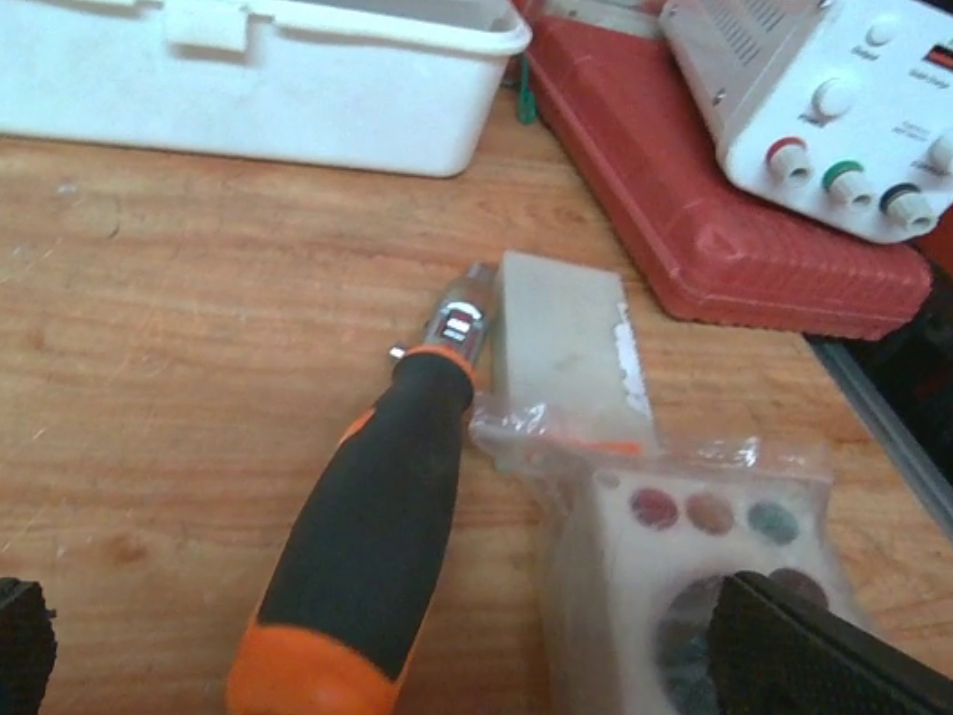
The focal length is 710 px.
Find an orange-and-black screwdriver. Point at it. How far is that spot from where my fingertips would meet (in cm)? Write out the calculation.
Where the fingertips would meet: pixel (379, 610), depth ≈ 9.6 cm
Orange-and-black screwdriver: pixel (328, 643), depth ≈ 13.6 cm
Forward = object depth − fingertip depth = 13.6 − 9.6 = 4.0 cm
Right of the fingertips ≈ -0.9 cm
Down from the fingertips ≈ 2.1 cm
Straight-line distance = √(forward² + right² + down²) = √(4.0² + (-0.9)² + 2.1²) = 4.6 cm
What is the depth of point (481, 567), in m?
0.196
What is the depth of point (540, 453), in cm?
19.5
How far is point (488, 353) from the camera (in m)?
0.234
